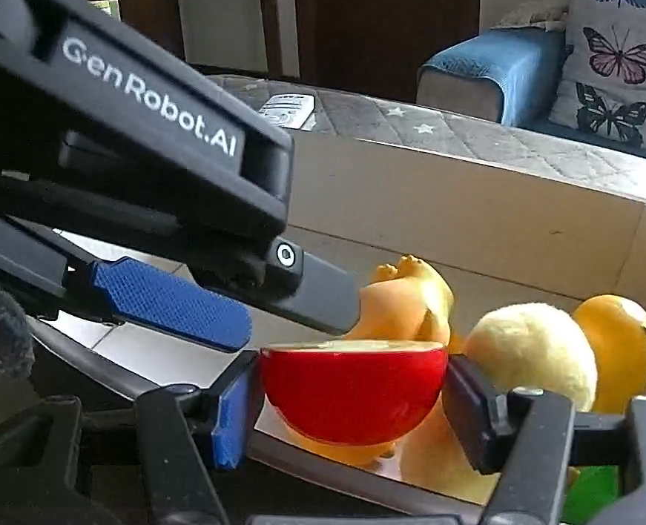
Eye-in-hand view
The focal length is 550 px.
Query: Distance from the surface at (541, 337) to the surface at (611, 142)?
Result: About 131.1 cm.
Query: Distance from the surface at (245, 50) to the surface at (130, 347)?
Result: About 250.0 cm.
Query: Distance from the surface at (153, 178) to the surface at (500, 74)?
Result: About 117.2 cm.
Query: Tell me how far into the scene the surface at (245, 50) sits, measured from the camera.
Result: About 251.3 cm.
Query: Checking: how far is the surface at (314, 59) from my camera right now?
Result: About 235.7 cm.
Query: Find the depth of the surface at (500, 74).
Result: About 110.8 cm.
